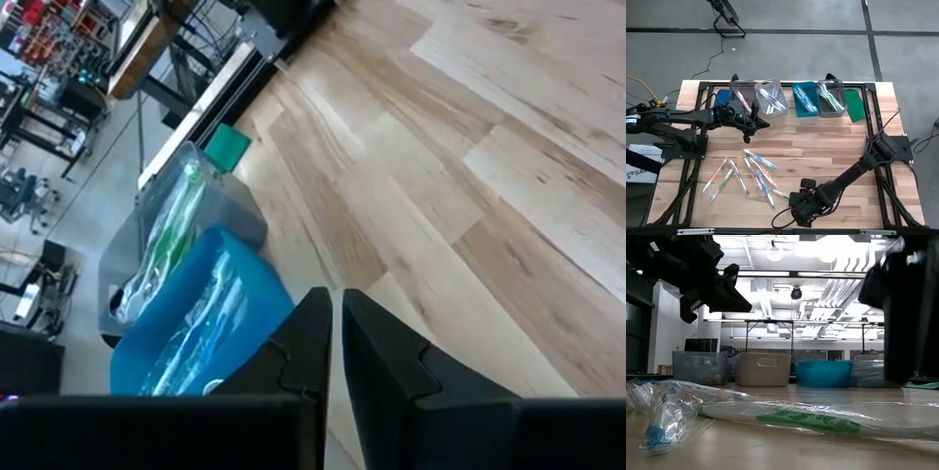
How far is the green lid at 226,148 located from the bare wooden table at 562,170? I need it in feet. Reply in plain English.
~1.4 feet
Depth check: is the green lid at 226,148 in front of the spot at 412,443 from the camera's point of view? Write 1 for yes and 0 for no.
0
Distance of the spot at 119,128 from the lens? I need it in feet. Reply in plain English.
Its depth is about 15.7 feet.
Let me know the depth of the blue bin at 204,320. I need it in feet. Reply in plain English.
Close to 1.2 feet.
